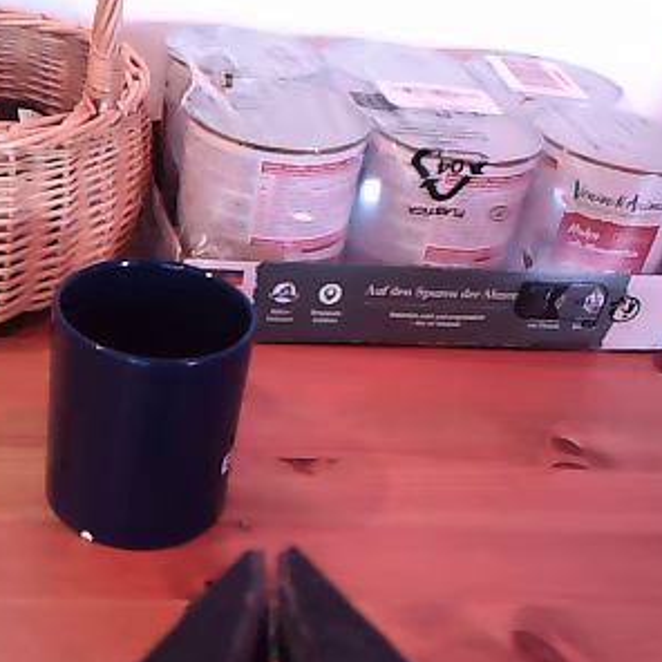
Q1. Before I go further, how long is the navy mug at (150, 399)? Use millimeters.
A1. 123 millimeters

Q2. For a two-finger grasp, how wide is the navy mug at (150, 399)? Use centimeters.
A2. 7.6 centimeters

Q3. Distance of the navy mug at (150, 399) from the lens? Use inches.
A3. 15.0 inches

